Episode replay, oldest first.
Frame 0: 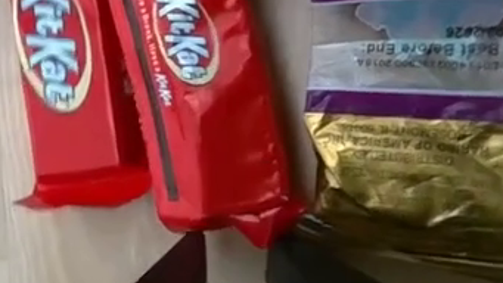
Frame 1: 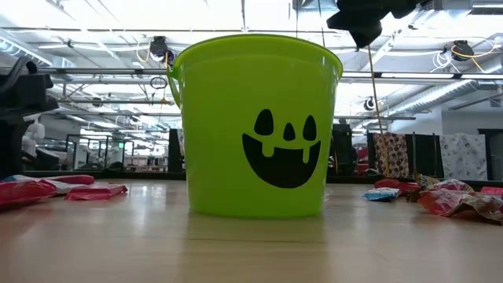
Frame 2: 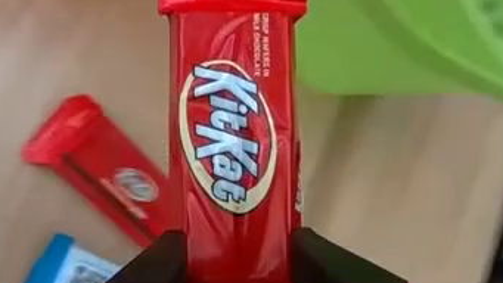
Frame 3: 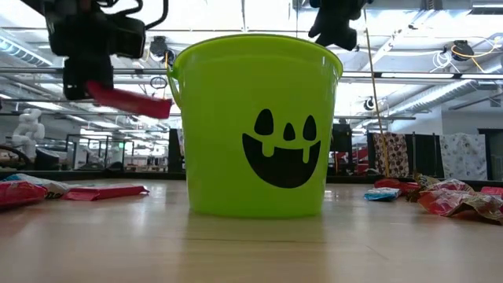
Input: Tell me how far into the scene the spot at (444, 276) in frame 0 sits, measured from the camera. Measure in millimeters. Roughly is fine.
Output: About 99mm.
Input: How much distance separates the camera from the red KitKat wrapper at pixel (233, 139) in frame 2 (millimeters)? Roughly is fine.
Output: Depth: 105mm.
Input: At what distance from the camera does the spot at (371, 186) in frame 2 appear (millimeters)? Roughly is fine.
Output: Close to 306mm.
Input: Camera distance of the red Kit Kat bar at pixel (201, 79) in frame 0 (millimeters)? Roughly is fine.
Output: The camera is 99mm from the red Kit Kat bar at pixel (201, 79) in frame 0.
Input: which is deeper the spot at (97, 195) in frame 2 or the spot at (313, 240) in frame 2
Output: The spot at (97, 195) in frame 2 sits farther back.
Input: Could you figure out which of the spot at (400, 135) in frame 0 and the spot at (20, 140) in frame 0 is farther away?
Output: The spot at (20, 140) in frame 0 is the more distant one.
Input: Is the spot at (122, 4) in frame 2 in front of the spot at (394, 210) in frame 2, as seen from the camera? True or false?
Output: True.
